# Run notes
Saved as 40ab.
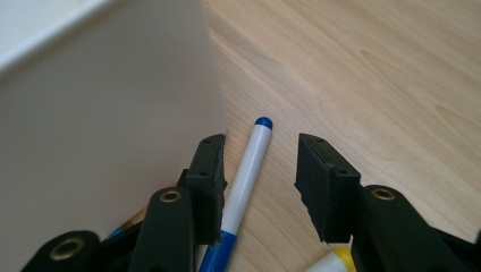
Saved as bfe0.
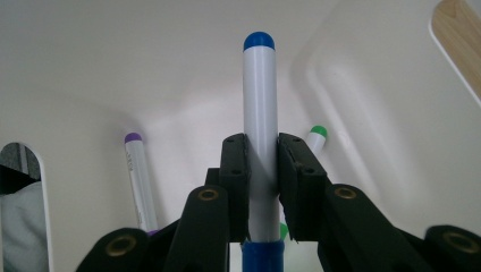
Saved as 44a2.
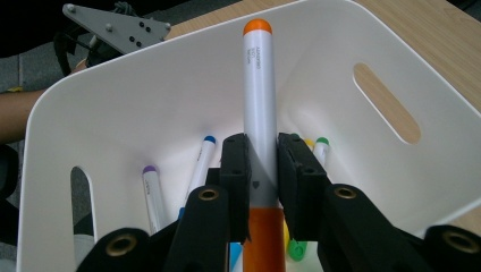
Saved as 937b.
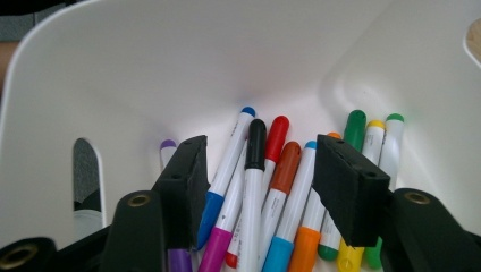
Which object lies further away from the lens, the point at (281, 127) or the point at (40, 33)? point at (281, 127)
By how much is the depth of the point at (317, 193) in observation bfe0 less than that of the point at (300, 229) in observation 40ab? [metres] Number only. 0.101
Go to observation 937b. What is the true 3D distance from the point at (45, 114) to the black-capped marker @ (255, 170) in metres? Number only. 0.142
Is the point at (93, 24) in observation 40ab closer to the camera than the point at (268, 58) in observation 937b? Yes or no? Yes.
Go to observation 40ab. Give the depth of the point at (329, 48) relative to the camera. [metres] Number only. 0.225
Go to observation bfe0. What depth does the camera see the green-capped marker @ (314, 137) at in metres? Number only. 0.217
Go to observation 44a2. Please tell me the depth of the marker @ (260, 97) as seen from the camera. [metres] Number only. 0.101
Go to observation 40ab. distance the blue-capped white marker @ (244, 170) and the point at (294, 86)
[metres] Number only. 0.088
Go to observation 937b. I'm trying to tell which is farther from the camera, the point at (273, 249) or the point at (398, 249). point at (273, 249)
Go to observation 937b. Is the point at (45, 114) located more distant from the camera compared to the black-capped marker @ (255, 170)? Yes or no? No.
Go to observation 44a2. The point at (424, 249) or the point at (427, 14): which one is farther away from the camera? point at (427, 14)
